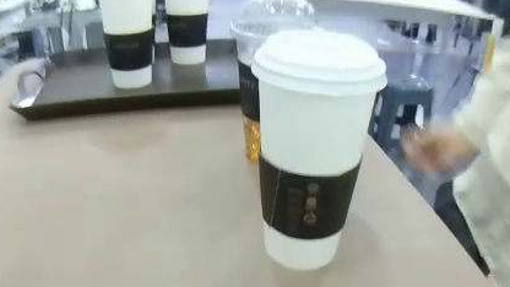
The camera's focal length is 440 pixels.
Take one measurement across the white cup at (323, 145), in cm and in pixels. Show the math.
Real span ≈ 18.2 cm
Opposite edges: (316, 28), (330, 262)
Span in pixels = √((330 - 316)² + (262 - 28)²) = 234 px
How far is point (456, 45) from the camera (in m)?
4.71
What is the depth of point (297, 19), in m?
0.40
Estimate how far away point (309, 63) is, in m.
0.26
